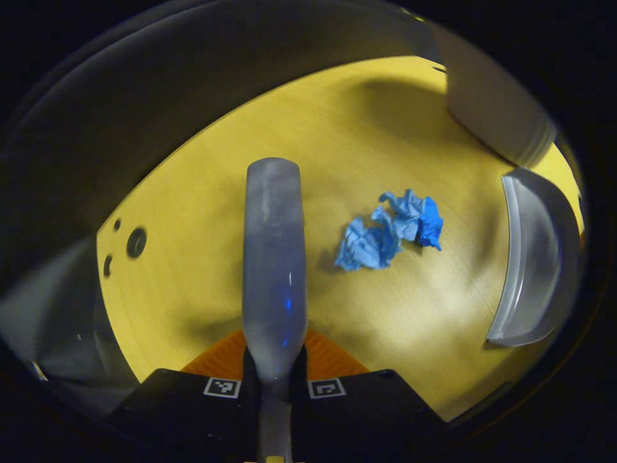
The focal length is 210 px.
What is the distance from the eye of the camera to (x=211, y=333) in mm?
142

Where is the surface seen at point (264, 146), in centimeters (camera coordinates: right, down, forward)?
(-4.4, -10.5, 20.1)

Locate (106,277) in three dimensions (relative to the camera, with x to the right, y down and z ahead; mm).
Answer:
(-280, 74, 176)

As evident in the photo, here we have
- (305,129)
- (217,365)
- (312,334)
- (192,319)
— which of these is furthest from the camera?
(305,129)

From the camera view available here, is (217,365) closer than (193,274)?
Yes

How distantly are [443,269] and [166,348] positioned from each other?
0.889 feet

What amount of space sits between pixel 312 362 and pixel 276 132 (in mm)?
239

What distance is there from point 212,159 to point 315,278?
0.185m

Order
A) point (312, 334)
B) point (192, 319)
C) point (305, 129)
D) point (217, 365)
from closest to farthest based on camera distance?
point (217, 365), point (312, 334), point (192, 319), point (305, 129)

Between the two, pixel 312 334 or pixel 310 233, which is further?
pixel 310 233

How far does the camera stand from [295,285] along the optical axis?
11.0 centimetres

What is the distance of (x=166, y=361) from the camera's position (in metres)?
0.133

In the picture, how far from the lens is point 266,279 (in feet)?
0.350

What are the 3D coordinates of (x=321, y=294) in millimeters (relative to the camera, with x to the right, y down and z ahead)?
(10, 53, 147)

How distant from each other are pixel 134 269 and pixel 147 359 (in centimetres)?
12.7

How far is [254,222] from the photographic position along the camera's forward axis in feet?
0.391

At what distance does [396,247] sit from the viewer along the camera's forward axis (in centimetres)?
13.6

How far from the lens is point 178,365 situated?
13.1cm

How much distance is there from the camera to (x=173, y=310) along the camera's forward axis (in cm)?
15.3

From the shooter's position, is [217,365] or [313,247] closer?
[217,365]

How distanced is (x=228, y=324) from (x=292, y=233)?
10.4 cm

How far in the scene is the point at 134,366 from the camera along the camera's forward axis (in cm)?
12.9

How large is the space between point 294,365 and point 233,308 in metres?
0.078
